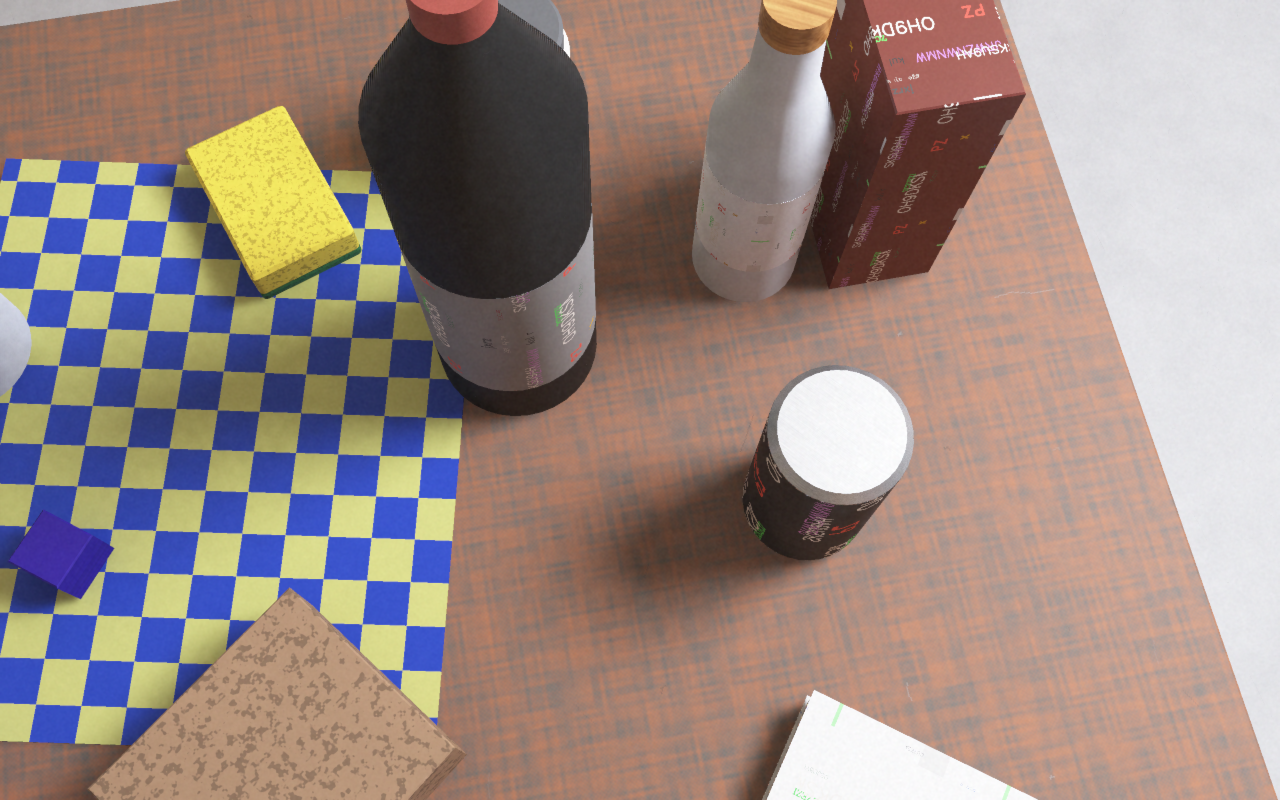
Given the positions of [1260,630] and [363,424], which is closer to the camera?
[363,424]

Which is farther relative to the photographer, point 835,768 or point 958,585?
point 958,585

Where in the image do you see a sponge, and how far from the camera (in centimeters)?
(273,202), 68.9 centimeters

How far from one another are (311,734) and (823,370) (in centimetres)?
28.9

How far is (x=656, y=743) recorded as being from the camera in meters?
0.623

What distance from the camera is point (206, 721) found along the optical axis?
573 millimetres

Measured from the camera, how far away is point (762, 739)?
0.625 m

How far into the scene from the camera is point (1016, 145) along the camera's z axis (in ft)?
2.441

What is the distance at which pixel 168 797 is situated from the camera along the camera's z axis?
562 millimetres

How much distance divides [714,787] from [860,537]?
15.1cm

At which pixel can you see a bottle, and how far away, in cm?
(765, 155), 56.6 cm

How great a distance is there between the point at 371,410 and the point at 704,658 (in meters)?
0.224

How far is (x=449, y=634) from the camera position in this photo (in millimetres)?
640

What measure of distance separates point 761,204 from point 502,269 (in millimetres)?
152

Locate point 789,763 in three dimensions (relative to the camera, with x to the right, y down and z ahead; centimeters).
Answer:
(7.2, 17.5, 59.8)

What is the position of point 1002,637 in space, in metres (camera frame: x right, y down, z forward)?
(0.189, 0.124, 0.645)

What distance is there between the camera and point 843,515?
0.563 metres

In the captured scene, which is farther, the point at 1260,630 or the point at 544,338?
the point at 1260,630

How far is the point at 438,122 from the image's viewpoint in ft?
1.429
